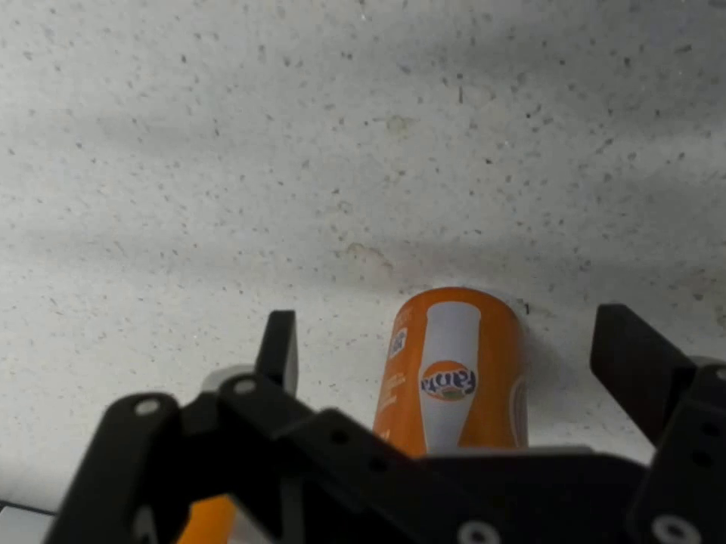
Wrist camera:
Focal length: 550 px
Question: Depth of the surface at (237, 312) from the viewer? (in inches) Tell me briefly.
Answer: That's 10.2 in.

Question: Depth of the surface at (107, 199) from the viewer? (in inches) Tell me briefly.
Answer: That's 9.2 in.

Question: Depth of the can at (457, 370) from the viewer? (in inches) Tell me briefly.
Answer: That's 7.2 in.

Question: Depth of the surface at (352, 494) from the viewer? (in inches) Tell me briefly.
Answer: That's 3.2 in.

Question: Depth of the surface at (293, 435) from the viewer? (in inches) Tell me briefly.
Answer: That's 3.7 in.

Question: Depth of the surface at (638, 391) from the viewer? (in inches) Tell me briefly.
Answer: That's 5.5 in.

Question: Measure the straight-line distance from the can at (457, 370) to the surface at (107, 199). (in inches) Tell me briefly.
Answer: My estimate is 6.4 in.

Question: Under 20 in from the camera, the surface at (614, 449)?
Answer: Yes

